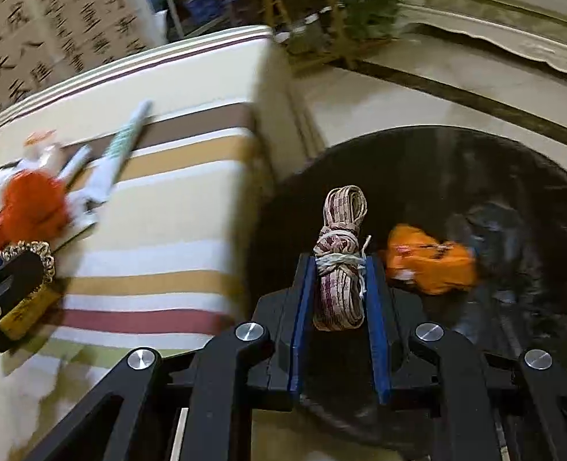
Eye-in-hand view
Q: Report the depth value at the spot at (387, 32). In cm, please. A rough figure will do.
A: 117 cm
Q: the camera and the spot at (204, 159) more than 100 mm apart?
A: Yes
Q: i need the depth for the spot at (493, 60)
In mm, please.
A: 1175 mm
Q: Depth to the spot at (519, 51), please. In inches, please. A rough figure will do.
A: 41 in
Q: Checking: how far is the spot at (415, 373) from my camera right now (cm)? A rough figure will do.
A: 7 cm
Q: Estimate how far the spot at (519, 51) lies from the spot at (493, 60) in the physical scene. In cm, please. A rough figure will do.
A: 14 cm
